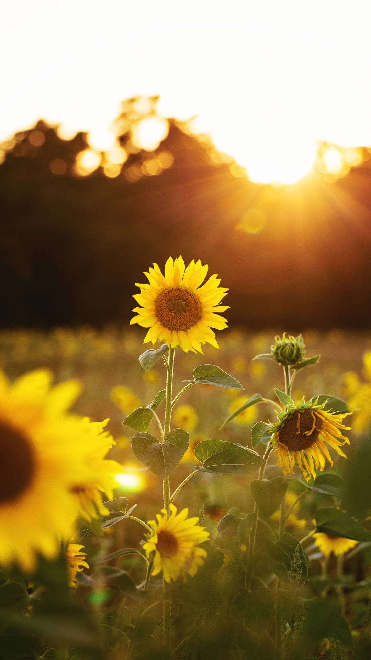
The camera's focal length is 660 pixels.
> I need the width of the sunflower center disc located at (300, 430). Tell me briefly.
7.1 cm wide.
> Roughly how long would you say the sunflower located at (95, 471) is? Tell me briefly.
About 12.2 cm.
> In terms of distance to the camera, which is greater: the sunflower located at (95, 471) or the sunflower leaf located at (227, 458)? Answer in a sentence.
The sunflower leaf is deeper.
